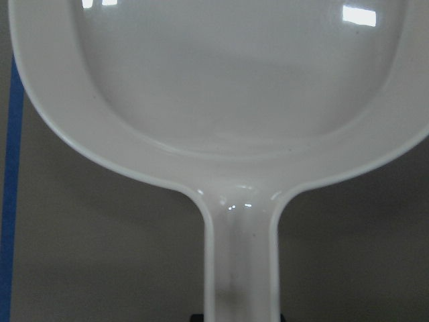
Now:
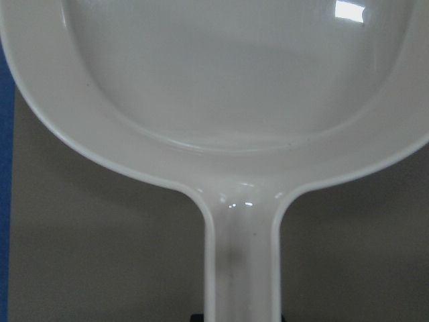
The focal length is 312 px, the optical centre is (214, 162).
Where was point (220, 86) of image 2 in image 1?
out of view
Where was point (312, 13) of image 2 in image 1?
out of view
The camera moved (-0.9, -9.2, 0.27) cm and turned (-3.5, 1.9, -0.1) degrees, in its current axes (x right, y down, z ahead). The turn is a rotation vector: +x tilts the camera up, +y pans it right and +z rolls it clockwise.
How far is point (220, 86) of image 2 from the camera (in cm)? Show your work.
Same point in image 1: out of view, so can't triangulate
Depth by eye ≈ 18.8 cm
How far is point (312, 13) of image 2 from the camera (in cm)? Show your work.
Same point in image 1: out of view, so can't triangulate
Depth by eye ≈ 18.4 cm
